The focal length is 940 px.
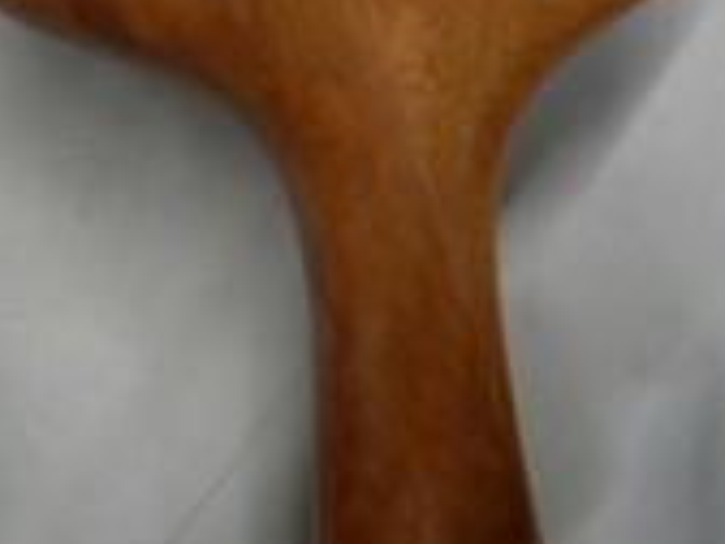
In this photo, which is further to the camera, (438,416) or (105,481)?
(105,481)

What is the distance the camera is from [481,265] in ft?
0.250

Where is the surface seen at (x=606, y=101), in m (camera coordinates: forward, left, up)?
(0.120, -0.029, 0.020)

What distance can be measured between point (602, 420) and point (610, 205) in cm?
2.6

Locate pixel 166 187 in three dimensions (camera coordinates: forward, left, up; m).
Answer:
(0.108, 0.023, 0.010)

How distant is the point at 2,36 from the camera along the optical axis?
0.352 feet

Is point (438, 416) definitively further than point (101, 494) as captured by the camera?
No

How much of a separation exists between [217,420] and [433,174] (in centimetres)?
4.7

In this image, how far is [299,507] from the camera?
0.106 meters

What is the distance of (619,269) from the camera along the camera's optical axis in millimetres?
117

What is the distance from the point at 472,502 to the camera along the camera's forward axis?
0.080 m

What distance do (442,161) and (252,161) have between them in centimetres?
4.4

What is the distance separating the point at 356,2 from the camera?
0.069 m

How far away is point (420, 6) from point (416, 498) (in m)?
0.040

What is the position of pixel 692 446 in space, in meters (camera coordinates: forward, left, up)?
(0.116, -0.039, -0.021)

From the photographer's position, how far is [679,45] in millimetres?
122

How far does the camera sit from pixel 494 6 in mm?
72

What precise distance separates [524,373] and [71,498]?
0.055 metres

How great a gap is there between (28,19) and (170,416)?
0.048 meters

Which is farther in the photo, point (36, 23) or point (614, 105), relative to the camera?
point (614, 105)

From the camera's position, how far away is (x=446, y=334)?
82mm
